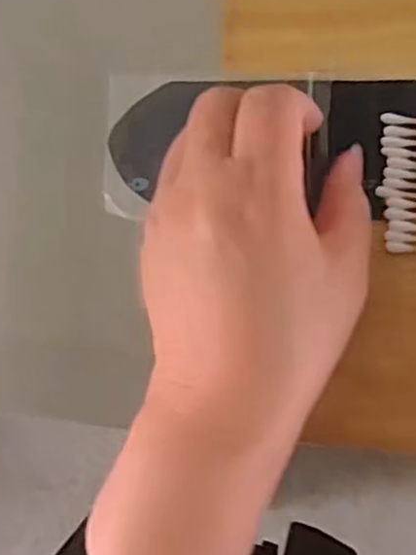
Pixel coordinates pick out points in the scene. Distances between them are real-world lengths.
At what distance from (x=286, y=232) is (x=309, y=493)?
0.616 m

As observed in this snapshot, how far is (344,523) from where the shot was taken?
79.2cm

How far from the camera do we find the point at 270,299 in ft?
0.776

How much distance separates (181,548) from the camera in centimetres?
23.6

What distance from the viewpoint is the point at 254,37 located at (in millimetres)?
300

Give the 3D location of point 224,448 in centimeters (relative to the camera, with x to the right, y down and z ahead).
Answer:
(0.6, 5.6, 23.7)

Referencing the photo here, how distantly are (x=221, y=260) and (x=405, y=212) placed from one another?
9.8 cm

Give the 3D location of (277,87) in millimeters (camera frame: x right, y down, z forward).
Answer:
(26, -70, 252)

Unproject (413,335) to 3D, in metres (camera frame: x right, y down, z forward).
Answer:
(0.087, 0.025, 0.294)

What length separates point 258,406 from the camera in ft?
0.784

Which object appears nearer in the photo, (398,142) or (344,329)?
(344,329)

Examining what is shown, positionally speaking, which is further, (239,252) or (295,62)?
(295,62)

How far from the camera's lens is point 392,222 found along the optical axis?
29.1 centimetres

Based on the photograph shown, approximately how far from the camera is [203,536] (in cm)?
23.7

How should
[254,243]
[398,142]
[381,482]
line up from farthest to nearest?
[381,482] > [398,142] > [254,243]

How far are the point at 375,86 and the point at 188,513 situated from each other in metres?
0.188

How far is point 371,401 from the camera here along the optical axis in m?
0.298

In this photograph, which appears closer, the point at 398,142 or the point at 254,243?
the point at 254,243

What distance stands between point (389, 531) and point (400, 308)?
0.575m

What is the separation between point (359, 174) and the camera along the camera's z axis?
0.281m

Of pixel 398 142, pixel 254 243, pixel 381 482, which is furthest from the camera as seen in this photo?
pixel 381 482

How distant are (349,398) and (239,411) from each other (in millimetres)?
77

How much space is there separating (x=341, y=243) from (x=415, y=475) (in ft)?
1.980
